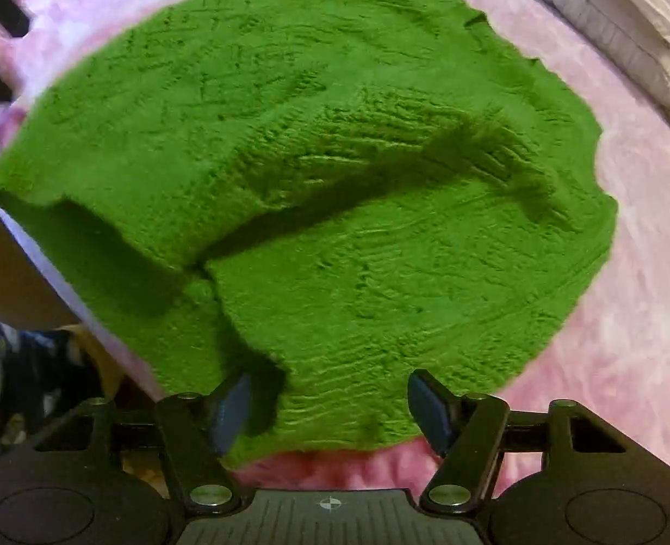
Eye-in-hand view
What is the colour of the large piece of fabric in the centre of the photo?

Bright green

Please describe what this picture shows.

A rumpled, textured cloth lies spread out in front of the two dark jaws of a gripper, with a soft surface beneath it.

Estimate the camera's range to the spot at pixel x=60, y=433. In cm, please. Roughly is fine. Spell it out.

seven centimetres

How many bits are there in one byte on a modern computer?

Eight bits

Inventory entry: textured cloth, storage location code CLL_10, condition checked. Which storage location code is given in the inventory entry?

CLL_10

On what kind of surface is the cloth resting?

A pink, soft-looking fabric surface

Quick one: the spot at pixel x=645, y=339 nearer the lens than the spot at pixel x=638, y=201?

yes

